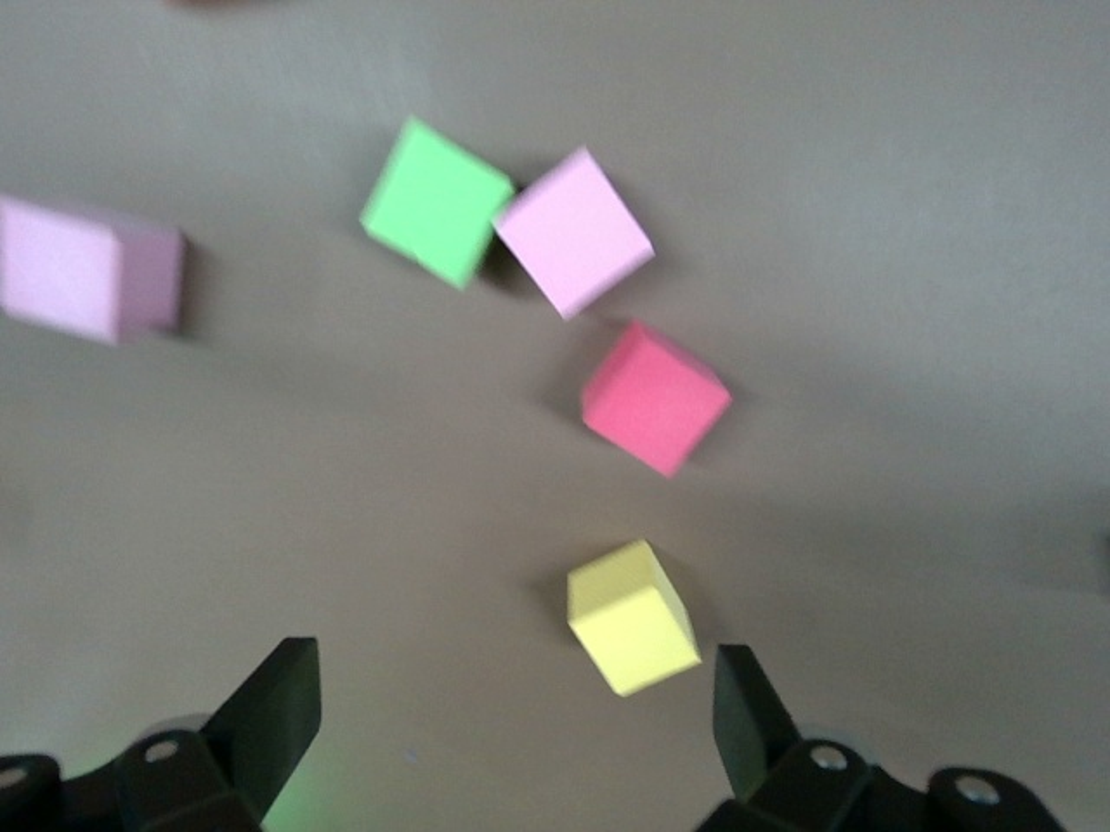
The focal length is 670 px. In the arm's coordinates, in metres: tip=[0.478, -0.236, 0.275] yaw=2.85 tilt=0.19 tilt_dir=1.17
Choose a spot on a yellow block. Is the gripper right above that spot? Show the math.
Yellow block: pixel (633, 614)
Going straight down, the gripper lands at: (553, 397)
Offset right in the image ≈ 0.048 m
Offset up in the image ≈ -0.125 m
Image right, in the arm's axes = (cos(yaw), sin(yaw)) = (cos(2.85), sin(2.85)) = (-0.958, 0.287)
Image up, in the arm's axes = (-sin(yaw), cos(yaw)) = (-0.287, -0.958)
Move = offset right × image right + offset up × image up = 0.048 × (-0.958, 0.287) + (-0.125) × (-0.287, -0.958) = (-0.010, 0.134) m
New position = tip + move = (0.478, -0.236) + (-0.010, 0.134) = (0.468, -0.102) m
Distance to move = √((-0.010)² + 0.134²) = 0.134 m
Lined up (within 0.02 m)? 0.134 ≥ 0.02, so no
